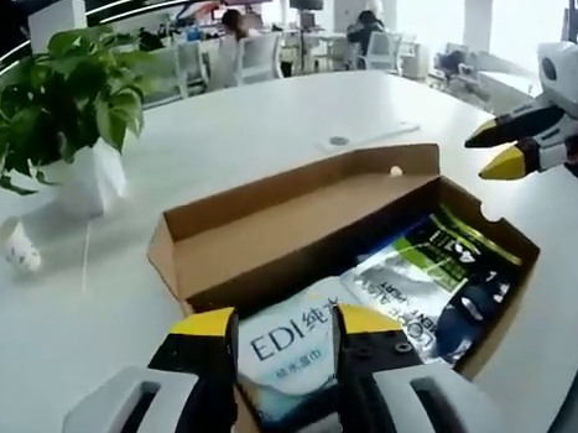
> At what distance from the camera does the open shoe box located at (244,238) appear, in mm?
Roughly 265 mm from the viewpoint.
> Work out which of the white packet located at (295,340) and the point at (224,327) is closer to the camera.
The point at (224,327) is closer to the camera.
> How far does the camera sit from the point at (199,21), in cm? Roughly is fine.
About 482 cm from the camera.
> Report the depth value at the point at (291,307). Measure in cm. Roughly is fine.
Maybe 19 cm.
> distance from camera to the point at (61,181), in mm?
285 mm from the camera.
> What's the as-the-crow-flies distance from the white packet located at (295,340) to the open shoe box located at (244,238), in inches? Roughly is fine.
5 in or so.
